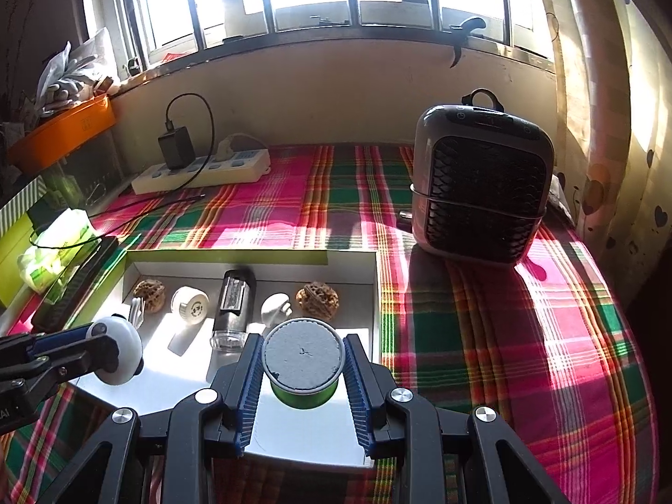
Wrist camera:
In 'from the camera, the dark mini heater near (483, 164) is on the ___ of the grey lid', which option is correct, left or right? Right.
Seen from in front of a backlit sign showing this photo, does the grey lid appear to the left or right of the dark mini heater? Left.
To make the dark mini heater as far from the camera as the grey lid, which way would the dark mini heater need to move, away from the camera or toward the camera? Toward the camera.
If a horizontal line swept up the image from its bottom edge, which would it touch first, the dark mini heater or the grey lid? The grey lid.
